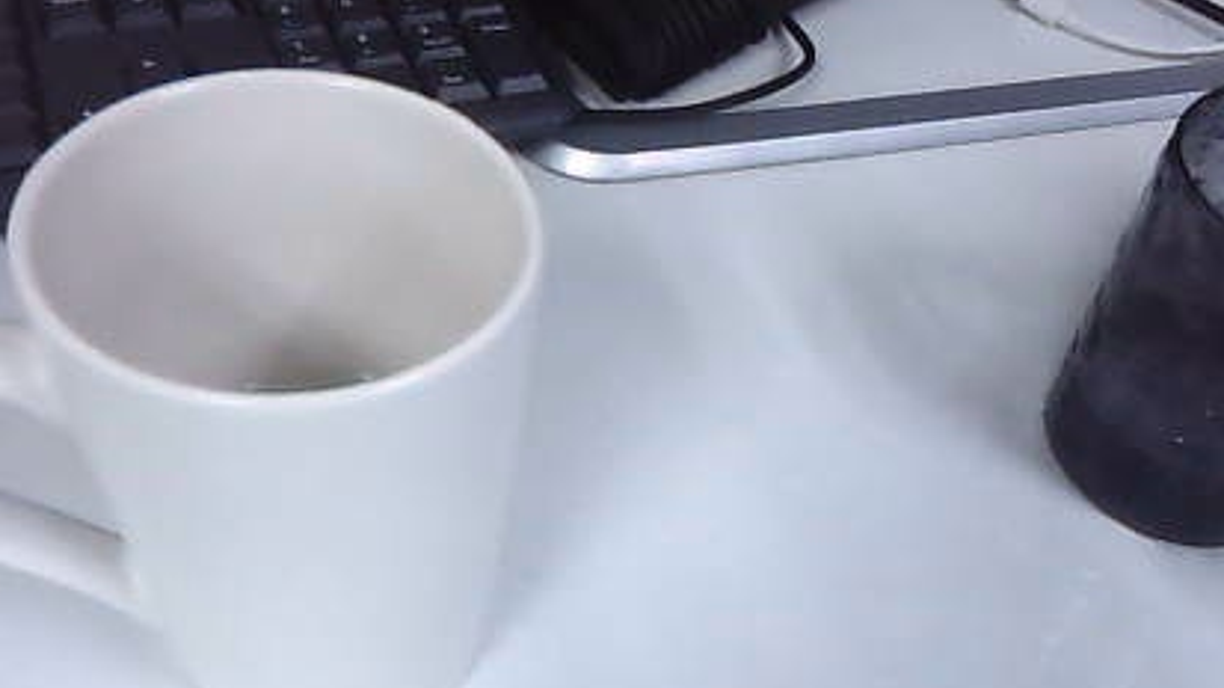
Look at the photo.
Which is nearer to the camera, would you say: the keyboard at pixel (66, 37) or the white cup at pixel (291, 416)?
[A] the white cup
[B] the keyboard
A

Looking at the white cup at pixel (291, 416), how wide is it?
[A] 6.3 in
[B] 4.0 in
B

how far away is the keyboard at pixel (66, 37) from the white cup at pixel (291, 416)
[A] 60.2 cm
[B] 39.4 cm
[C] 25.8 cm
C

